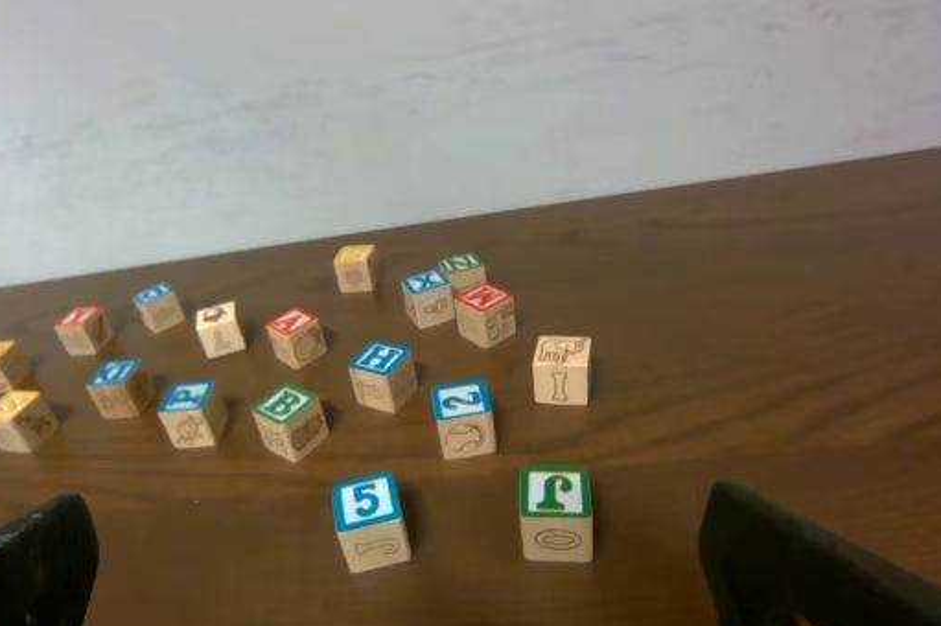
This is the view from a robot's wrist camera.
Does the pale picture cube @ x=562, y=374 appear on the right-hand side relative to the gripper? Yes
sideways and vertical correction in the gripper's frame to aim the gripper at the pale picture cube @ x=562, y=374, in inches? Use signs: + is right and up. (3.9, -3.7)
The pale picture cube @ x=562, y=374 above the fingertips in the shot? Yes
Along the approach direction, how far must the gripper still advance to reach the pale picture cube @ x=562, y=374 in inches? 9.0
